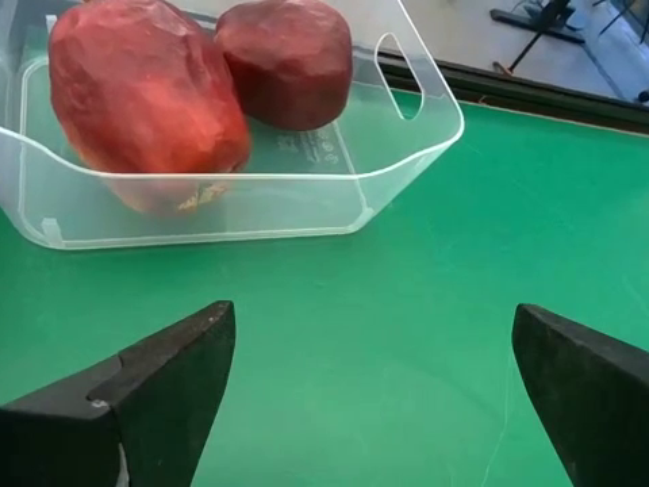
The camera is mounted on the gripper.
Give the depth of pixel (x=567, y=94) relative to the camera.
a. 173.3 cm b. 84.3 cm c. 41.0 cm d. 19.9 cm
c
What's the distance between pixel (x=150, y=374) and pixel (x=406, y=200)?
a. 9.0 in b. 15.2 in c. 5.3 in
a
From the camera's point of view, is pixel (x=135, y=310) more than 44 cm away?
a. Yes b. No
b
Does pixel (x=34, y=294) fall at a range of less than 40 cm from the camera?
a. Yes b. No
a
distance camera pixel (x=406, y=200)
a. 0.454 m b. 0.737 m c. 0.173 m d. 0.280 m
d
